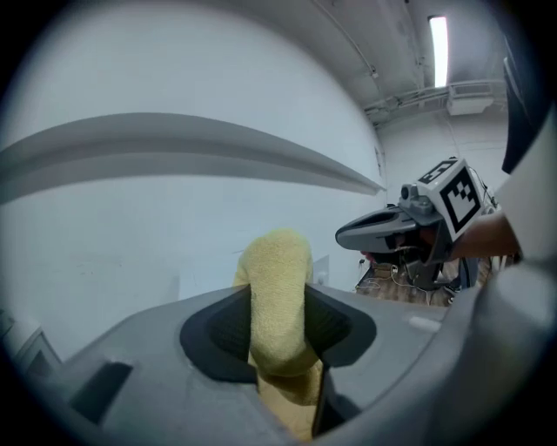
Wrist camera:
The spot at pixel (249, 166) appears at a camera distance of 613 mm.
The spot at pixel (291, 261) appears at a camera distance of 94 mm.
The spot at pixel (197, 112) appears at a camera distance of 316 mm.
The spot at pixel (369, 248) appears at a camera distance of 156 mm.
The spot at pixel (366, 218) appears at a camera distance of 184 mm.
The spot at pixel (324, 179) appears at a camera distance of 1016 mm.
